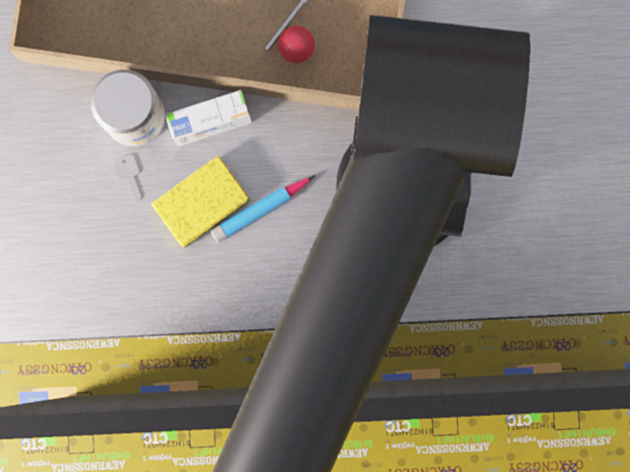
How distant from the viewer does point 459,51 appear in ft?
4.564

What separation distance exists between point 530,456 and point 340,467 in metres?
0.264

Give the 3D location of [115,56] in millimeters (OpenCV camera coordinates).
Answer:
(-214, -193, 2083)

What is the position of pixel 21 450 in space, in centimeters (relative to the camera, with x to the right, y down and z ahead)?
(-40.7, 29.8, 268.5)

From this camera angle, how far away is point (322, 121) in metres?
2.081

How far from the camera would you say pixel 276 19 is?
2085mm

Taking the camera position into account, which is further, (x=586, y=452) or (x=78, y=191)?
(x=586, y=452)

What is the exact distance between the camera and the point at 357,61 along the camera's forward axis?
208.2 centimetres

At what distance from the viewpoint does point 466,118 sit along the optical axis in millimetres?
1385

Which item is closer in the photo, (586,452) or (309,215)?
(309,215)

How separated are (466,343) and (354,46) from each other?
2.375 feet

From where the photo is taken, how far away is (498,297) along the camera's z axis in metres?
2.069

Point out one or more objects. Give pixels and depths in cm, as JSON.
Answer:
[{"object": "key", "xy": [128, 172], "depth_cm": 207.5}, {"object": "box", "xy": [208, 118], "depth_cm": 201.1}]

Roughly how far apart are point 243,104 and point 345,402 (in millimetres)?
625

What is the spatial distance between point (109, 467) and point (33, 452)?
0.352ft

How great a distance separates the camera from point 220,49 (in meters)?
2.084

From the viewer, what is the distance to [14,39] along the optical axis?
201.2 cm

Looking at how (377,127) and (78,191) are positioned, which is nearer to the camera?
(377,127)
